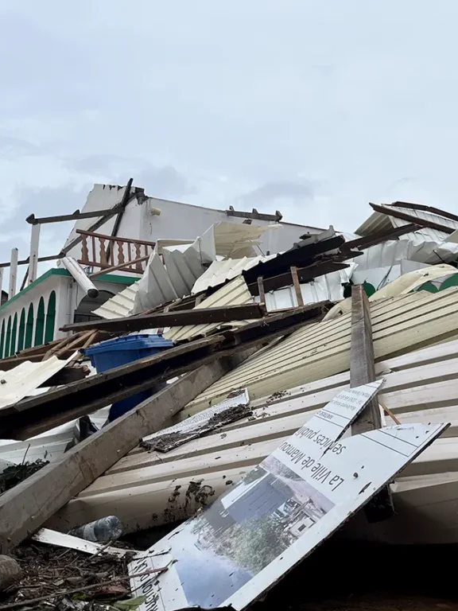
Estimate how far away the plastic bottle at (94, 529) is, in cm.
318.0
